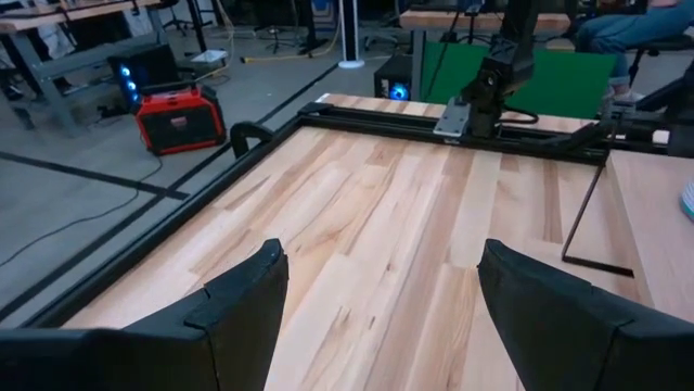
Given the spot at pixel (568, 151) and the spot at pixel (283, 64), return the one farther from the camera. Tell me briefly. The spot at pixel (283, 64) sits farther back.
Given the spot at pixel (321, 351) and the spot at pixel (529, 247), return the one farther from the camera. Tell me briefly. The spot at pixel (529, 247) sits farther back.
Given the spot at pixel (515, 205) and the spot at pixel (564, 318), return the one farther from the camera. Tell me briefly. The spot at pixel (515, 205) sits farther back.
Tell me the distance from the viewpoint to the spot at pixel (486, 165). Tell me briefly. Its depth is about 60.3cm.
